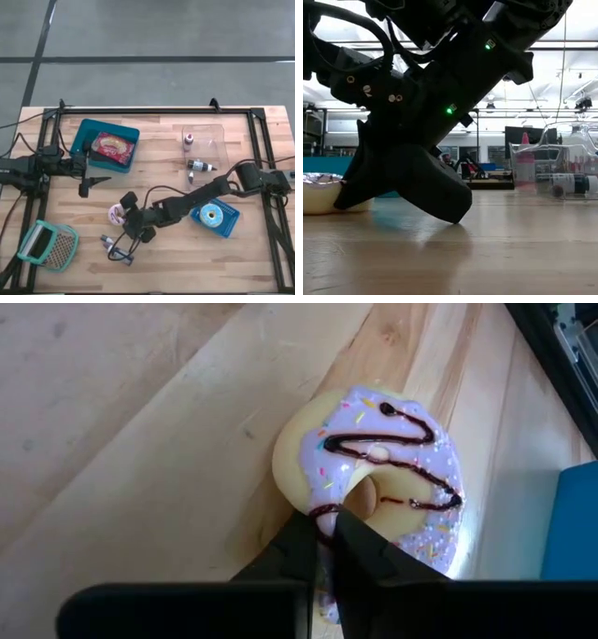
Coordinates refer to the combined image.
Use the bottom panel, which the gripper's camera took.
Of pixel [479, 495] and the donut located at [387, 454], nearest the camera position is the donut located at [387, 454].
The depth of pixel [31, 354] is 7.5cm.
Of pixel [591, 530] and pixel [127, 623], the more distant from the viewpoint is pixel [591, 530].
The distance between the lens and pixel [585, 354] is 32.6cm.
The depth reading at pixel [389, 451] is 10.7cm.
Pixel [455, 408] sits 19.2cm from the camera.
